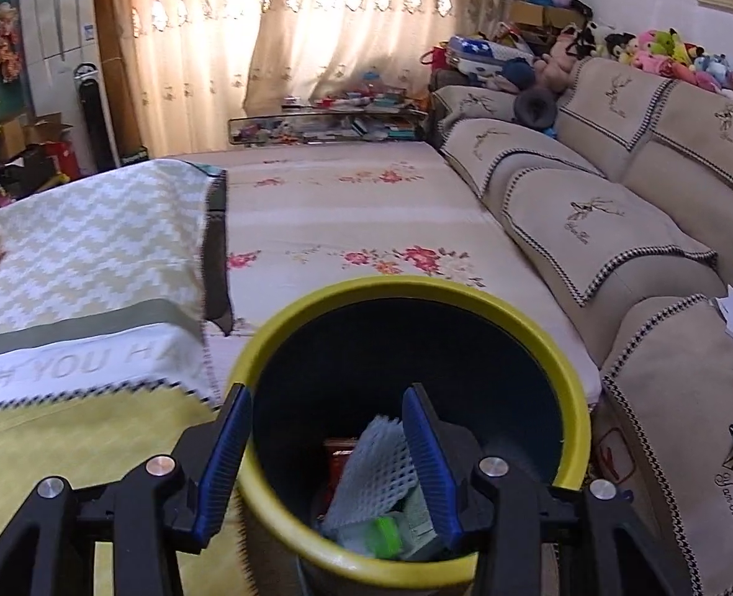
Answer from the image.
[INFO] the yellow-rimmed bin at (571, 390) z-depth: 0.7 ft
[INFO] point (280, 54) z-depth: 7.3 ft
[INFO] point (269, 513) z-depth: 0.5 ft
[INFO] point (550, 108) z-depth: 5.6 ft
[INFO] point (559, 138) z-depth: 5.6 ft
